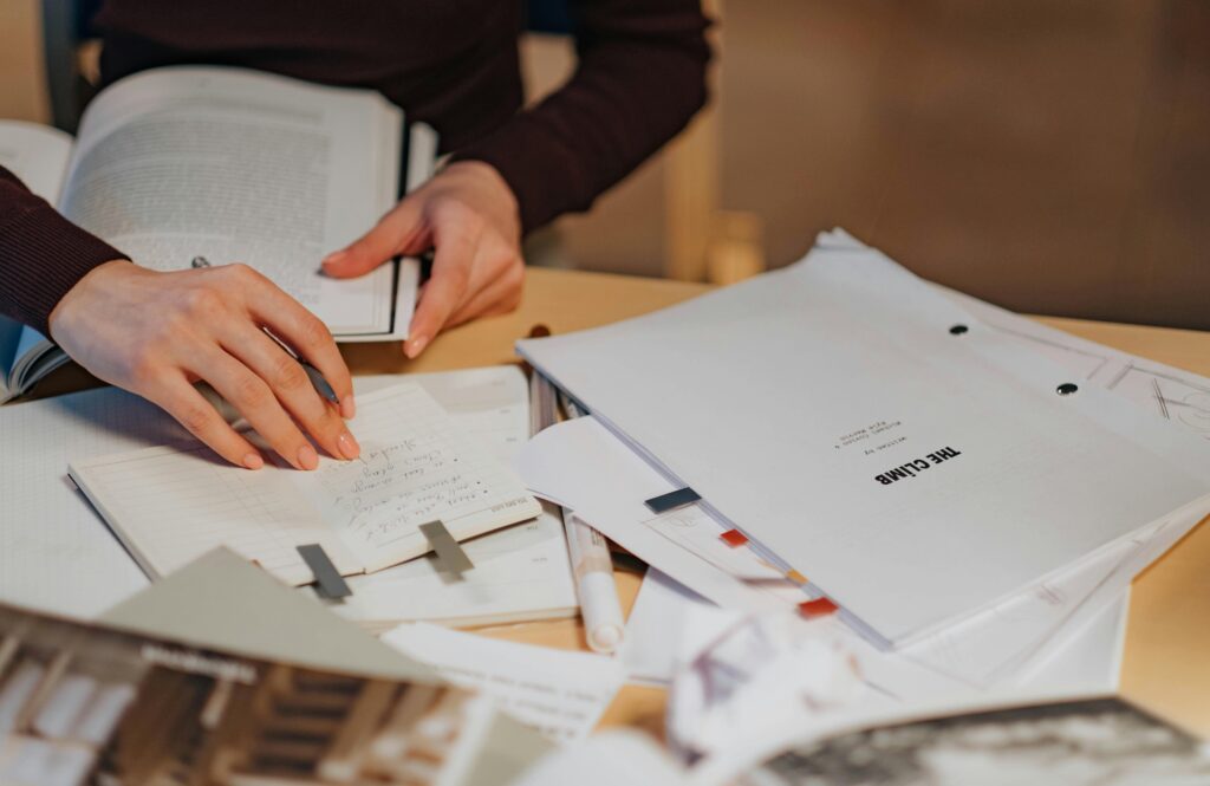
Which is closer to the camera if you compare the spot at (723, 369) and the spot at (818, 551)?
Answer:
The spot at (818, 551)
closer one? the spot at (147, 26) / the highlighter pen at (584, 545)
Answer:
The highlighter pen at (584, 545)
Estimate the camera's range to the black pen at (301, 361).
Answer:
728 millimetres
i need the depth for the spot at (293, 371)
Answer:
701 millimetres
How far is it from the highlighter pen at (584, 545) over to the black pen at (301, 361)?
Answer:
160 millimetres
